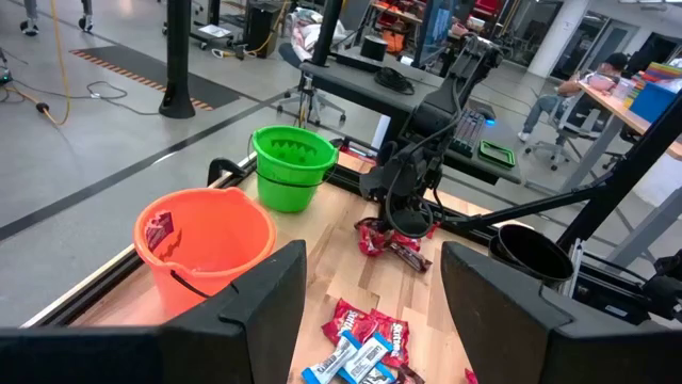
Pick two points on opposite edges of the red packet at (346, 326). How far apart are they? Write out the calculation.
Real size: about 5.7 cm
Edges: (333, 318), (365, 339)
Size in pixels = sqrt((365 - 333)^2 + (339 - 318)^2) = 38 px
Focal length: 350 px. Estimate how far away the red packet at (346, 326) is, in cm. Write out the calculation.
Distance = focal length * real size / size in pixels = 350 * 5.7 / 38 = 52.5 cm
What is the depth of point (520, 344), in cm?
6.8
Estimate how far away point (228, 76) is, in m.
3.65
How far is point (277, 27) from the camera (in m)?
4.34
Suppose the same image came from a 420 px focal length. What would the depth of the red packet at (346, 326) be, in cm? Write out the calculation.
Distance = focal length * real size / size in pixels = 420 * 5.7 / 38 = 63.0 cm
